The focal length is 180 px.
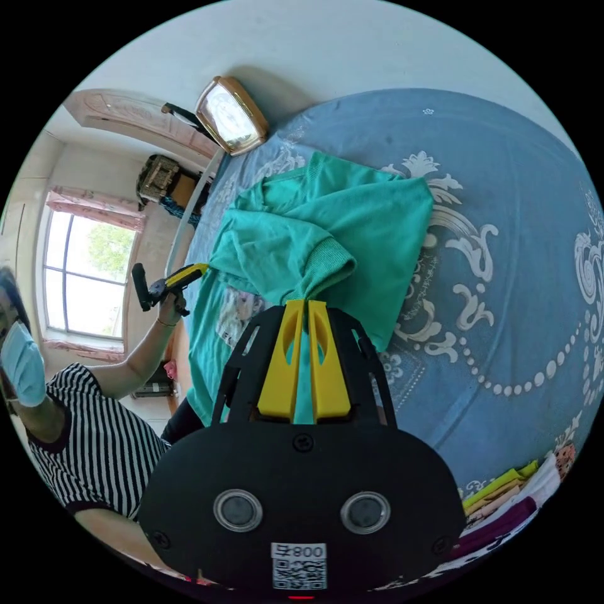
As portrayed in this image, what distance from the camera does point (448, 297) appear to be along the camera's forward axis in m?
0.159

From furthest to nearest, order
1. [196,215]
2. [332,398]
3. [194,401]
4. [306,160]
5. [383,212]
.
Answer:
[196,215]
[194,401]
[306,160]
[383,212]
[332,398]

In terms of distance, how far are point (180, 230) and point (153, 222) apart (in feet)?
8.226

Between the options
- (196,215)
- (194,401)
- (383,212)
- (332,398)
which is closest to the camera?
(332,398)

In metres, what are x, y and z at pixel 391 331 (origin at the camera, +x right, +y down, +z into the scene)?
(0.103, 0.029, 0.186)

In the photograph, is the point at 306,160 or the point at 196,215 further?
the point at 196,215

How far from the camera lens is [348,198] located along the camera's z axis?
230 mm

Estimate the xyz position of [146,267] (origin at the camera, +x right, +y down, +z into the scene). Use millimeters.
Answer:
(-2794, -706, 2394)

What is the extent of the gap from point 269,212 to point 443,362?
17.59 inches

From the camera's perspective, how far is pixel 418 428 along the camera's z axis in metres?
0.151

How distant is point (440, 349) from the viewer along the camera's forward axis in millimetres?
157

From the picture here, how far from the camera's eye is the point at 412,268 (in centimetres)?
18.1

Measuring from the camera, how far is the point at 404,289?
185 mm

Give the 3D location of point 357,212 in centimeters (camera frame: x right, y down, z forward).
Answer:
(8.1, -13.5, 22.5)

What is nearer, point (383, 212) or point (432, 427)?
point (432, 427)

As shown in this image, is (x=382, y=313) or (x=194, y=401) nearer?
(x=382, y=313)

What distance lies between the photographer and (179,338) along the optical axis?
292.5 centimetres

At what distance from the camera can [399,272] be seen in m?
0.191

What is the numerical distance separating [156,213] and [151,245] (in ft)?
1.832

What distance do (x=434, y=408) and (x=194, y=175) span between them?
2946 millimetres

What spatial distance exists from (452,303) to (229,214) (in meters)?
0.624

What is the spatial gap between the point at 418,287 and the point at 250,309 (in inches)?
12.94

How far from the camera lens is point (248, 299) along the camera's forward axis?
39.7cm
